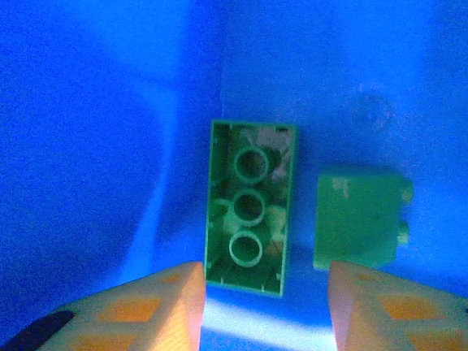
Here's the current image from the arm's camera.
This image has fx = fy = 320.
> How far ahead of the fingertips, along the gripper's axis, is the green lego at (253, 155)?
It's 4.6 centimeters.
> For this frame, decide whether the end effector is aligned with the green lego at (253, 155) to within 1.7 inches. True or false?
True.
